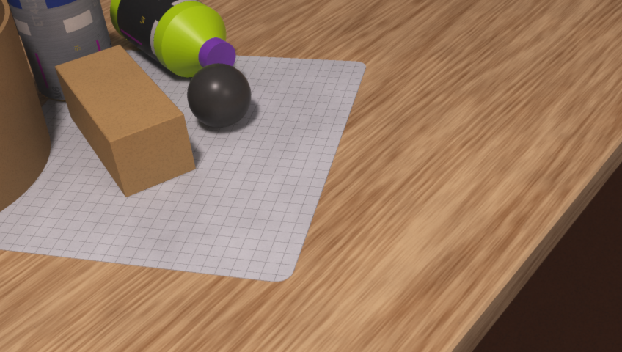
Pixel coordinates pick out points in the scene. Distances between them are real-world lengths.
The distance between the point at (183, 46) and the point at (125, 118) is 12.5 centimetres.
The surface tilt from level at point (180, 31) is 51 deg.
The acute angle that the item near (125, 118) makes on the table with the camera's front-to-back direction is 27 deg.
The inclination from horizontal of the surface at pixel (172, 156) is 90 deg.
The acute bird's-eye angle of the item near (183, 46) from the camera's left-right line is 52 deg.
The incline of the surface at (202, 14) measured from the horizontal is 39 deg.
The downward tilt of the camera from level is 38 deg.
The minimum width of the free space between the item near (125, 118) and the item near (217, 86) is 2.1 centimetres.
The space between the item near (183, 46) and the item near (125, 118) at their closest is 3.0 centimetres.
